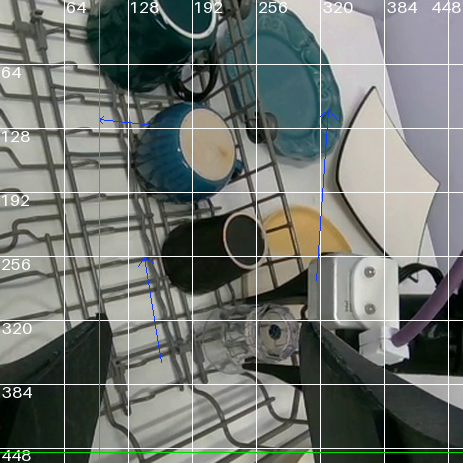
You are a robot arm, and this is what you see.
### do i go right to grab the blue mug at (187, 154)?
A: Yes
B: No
B

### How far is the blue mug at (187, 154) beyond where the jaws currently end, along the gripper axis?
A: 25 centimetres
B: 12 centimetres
A

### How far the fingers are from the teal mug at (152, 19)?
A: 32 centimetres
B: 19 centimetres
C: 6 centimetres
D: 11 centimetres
A

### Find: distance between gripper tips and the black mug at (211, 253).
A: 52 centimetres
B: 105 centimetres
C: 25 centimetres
C

